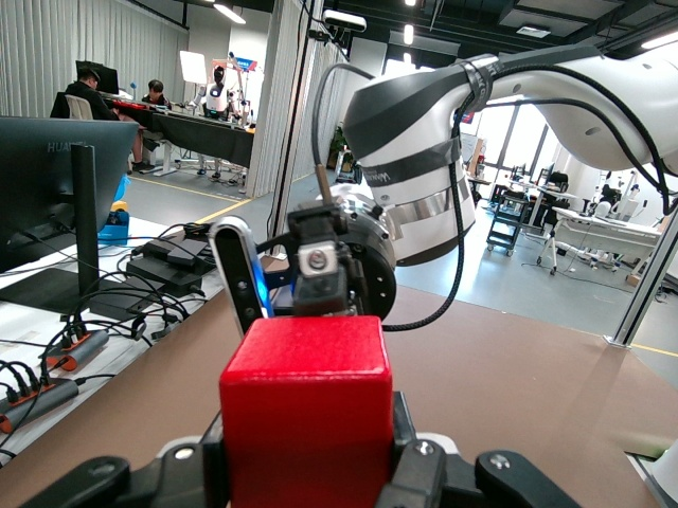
What depth does the camera see point (181, 379) at, in centimetres?
Answer: 74.1 centimeters.
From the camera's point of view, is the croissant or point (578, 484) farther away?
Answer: No croissant in view.
red block visible? True or false?
Answer: True.
what depth is point (513, 74) at
I need it in centimetres.
Answer: 39.4 centimeters.
